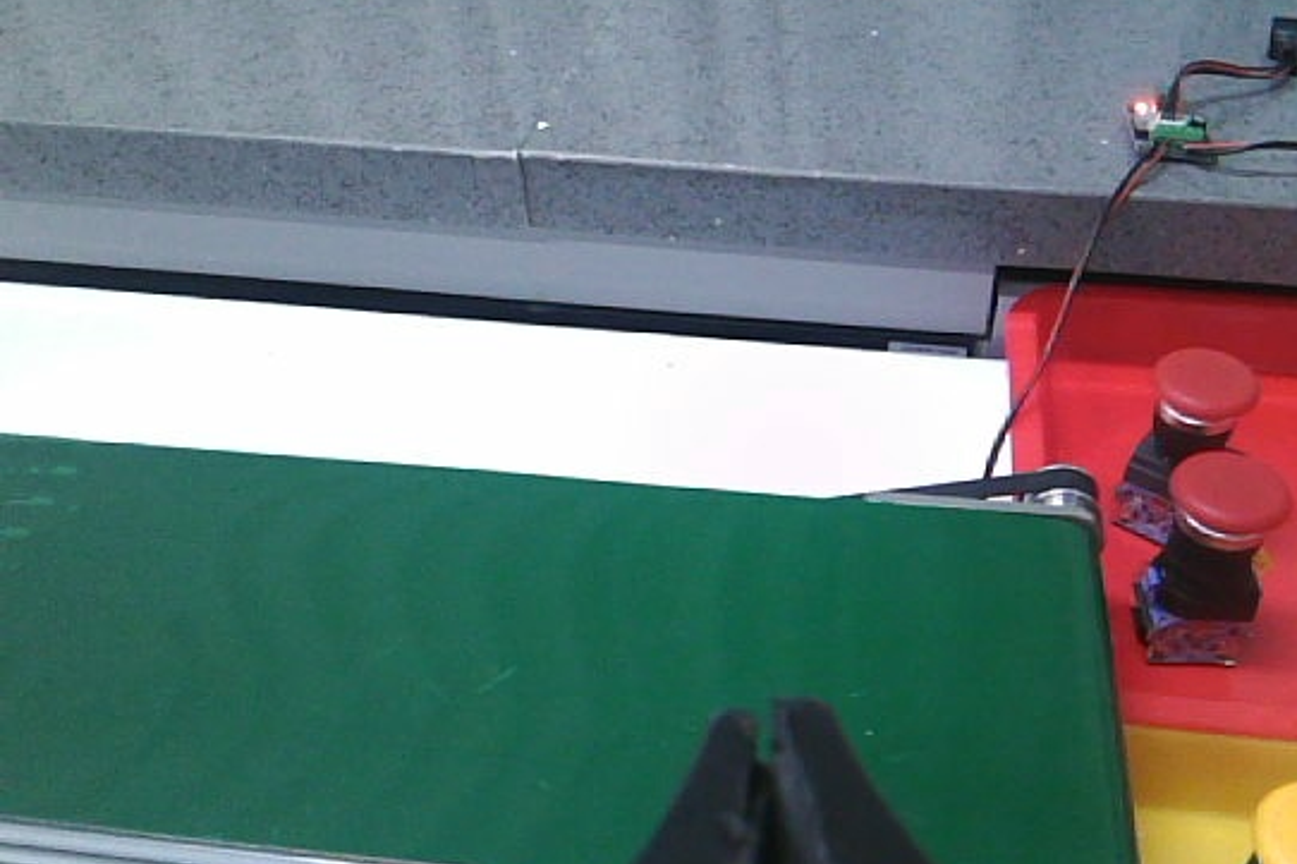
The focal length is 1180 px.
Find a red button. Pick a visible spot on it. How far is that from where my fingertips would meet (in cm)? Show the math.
Where the fingertips would meet: pixel (788, 801), depth ≈ 11.7 cm
Red button: pixel (1209, 386), depth ≈ 43.3 cm
Ahead = object depth − fingertip depth = 43.3 − 11.7 = 31.6 cm
Right of the fingertips ≈ 16.2 cm
Down from the fingertips ≈ -6.5 cm
Straight-line distance = √(ahead² + right² + down²) = √(31.6² + 16.2² + (-6.5)²) = 36.1 cm
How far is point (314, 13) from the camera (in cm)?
65.3
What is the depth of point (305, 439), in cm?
53.6
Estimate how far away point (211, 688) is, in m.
0.343
